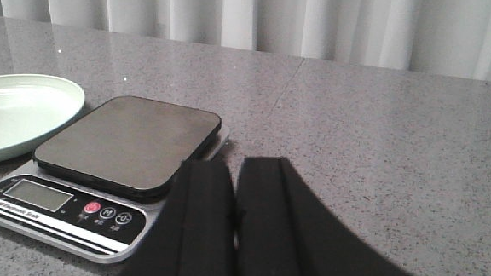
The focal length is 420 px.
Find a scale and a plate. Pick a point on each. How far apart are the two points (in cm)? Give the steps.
Scale: pixel (88, 197), depth ≈ 34.1 cm
Plate: pixel (20, 110), depth ≈ 51.1 cm
Gap across the image ≈ 14.8 cm
Depth gap = 51.1 - 34.1 = 17.0 cm
Straight-line distance = √(gap across the image² + depth gap²) = √(14.8² + 17.0²) = 22.5 cm
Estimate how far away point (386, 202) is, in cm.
38.0
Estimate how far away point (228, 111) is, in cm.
53.3
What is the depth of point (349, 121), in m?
0.52
